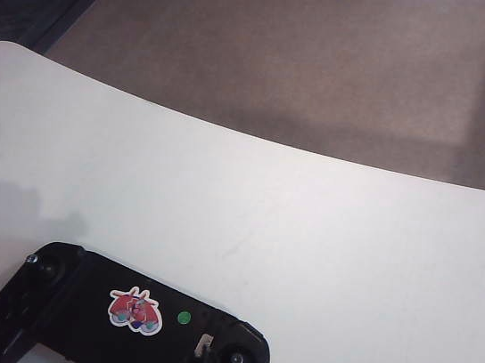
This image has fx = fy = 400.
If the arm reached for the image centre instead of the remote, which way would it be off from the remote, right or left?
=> right
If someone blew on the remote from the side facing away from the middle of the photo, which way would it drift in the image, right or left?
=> right
